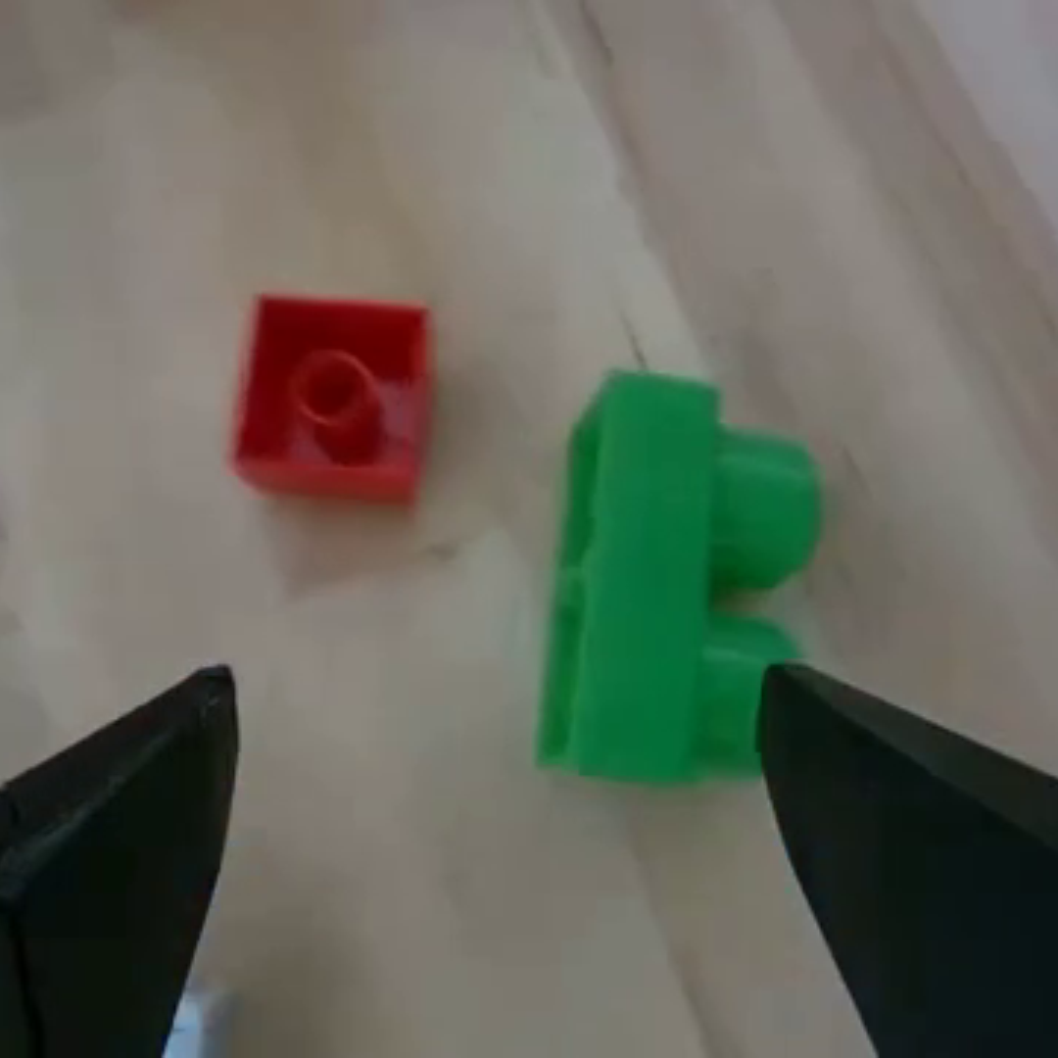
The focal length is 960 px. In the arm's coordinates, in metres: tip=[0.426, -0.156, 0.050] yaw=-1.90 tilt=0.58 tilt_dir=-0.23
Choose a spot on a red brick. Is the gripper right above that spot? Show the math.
Red brick: at (336, 398)
Going straight down, the gripper lands at: (497, 721)
Error right in the image: about -0.027 m
Error up in the image: about 0.054 m
Image right, in the arm's axes = (cos(yaw), sin(yaw)) = (cos(-1.90), sin(-1.90)) = (-0.323, -0.946)
Image up, in the arm's axes = (-sin(yaw), cos(yaw)) = (0.946, -0.323)
Move = error right * image right + error up * image up = -0.027 * (-0.323, -0.946) + 0.054 * (0.946, -0.323) = (0.060, 0.008) m
New position = tip + move = (0.426, -0.156) + (0.060, 0.008) = (0.486, -0.148) m
Length of the move = sqrt(0.060^2 + 0.008^2) = 0.061 m
Lined up (within 0.02 m)? 0.061 >= 0.02, so no
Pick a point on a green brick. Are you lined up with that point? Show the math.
Green brick: at (662, 615)
Going straight down, the gripper lands at: (497, 721)
Error right in the image: about 0.024 m
Error up in the image: about 0.013 m
Image right, in the arm's axes = (cos(yaw), sin(yaw)) = (cos(-1.90), sin(-1.90)) = (-0.323, -0.946)
Image up, in the arm's axes = (-sin(yaw), cos(yaw)) = (0.946, -0.323)
Move = error right * image right + error up * image up = 0.024 * (-0.323, -0.946) + 0.013 * (0.946, -0.323) = (0.005, -0.027) m
New position = tip + move = (0.426, -0.156) + (0.005, -0.027) = (0.431, -0.183) m
Length of the move = sqrt(0.005^2 + (-0.027)^2) = 0.027 m
Lined up (within 0.02 m)? 0.027 >= 0.02, so no
